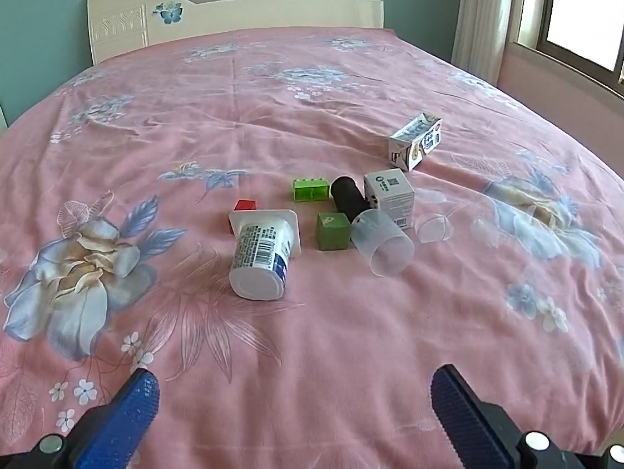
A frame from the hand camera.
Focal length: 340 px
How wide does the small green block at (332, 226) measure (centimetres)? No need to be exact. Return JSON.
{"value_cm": 3}
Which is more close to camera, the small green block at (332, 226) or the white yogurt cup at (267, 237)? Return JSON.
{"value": "white yogurt cup"}
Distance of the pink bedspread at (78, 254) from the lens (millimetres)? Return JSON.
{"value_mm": 348}
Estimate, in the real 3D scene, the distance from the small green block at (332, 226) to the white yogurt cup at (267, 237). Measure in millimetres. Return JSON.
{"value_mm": 80}
